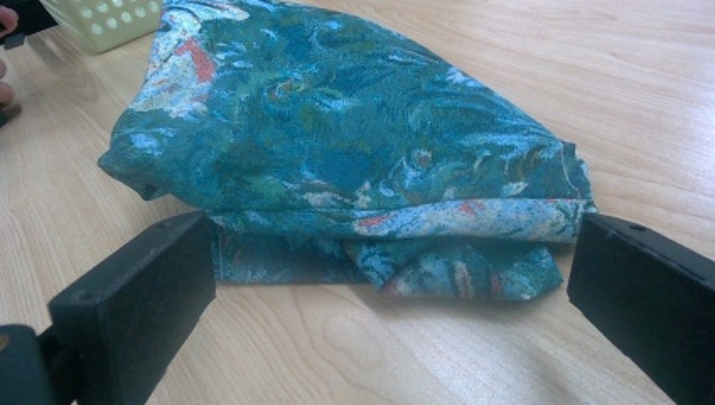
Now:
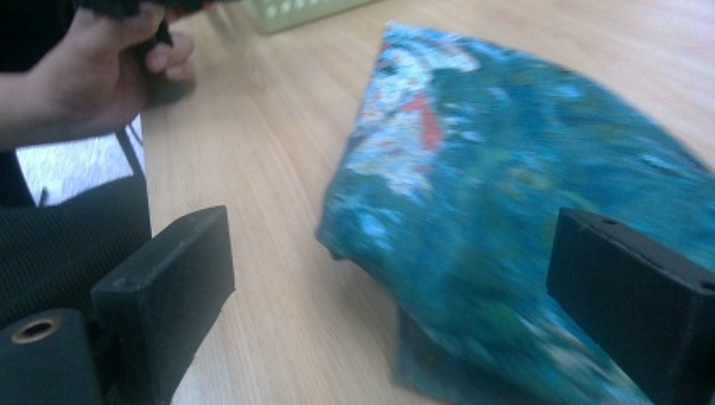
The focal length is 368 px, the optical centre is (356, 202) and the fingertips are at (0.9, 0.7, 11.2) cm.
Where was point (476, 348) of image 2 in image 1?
[253, 217]
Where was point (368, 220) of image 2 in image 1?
[140, 137]
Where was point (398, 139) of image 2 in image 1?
[172, 76]
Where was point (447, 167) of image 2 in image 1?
[220, 91]
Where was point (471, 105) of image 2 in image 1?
[240, 43]
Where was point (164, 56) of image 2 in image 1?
out of view
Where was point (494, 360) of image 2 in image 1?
[268, 221]
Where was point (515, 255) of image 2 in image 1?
[280, 141]
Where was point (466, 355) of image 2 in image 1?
[247, 226]
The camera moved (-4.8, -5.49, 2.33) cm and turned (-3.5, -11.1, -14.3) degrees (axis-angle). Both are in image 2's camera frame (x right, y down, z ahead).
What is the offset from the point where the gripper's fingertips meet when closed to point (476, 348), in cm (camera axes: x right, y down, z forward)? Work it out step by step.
In image 1: (253, 217)
Lens distortion: small
Corrected for the turn = (253, 217) rotated by (3.5, 11.1, 14.3) degrees = (328, 178)
Parallax in y = 178 - 348 = -170 px
Pixels from centre = 178 - 202 = -24 px
Depth = (focal length · move down - pixels from centre · move ahead) / parallax = (368 · (-5.49) - (-24) · 2.33) / (-170) = (-2020.32 - (-55.92)) / (-170) = -1964.4 / (-170) = 11.6 cm
Right of the camera = (x - centre x) · depth / focal length = (476 - 356) · 11.6 / 368 = 3.8 cm
Down from the camera = (y - centre y) · depth / focal length = (348 - 202) · 11.6 / 368 = 4.6 cm
From the fingertips = (right, down, depth) - fingertips = (3.8, 4.6, 11.6) - (0.9, 0.7, 11.2) = (2.9, 3.9, 0.4) cm
Would the fingertips close on that exact spot? no
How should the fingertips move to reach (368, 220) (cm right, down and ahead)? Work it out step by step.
In image 1: (140, 137)
Lens distortion: small
Corrected for the turn = (140, 137) rotated by (3.5, 11.1, 14.3) degrees = (247, 80)
Parallax in y = 80 - 220 = -140 px
Pixels from centre = 80 - 202 = -122 px
Depth = (focal length · move down - pixels from centre · move ahead) / parallax = (368 · (-5.49) - (-122) · 2.33) / (-140) = (-2020.32 - (-284.26)) / (-140) = -1736.06 / (-140) = 12.4 cm
Right of the camera = (x - centre x) · depth / focal length = (368 - 356) · 12.4 / 368 = 0.4 cm
Down from the camera = (y - centre y) · depth / focal length = (220 - 202) · 12.4 / 368 = 0.6 cm
From the fingertips = (right, down, depth) - fingertips = (0.4, 0.6, 12.4) - (0.9, 0.7, 11.2) = (-0.5, -0.1, 1.2) cm
Would the fingertips close on that exact spot? maybe
